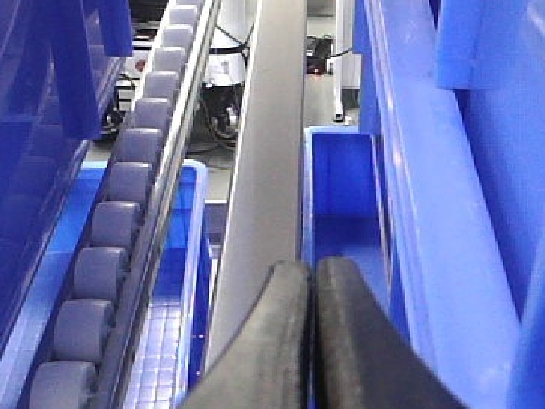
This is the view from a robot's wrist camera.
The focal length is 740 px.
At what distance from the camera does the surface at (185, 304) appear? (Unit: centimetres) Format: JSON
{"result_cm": 100.0}
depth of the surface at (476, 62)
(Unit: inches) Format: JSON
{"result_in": 7.5}
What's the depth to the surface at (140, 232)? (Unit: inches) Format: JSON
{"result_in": 16.6}
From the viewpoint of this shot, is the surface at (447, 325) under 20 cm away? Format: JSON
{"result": true}
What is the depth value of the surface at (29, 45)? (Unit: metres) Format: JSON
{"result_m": 0.352}
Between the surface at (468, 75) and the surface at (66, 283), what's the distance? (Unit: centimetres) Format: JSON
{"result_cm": 26.7}
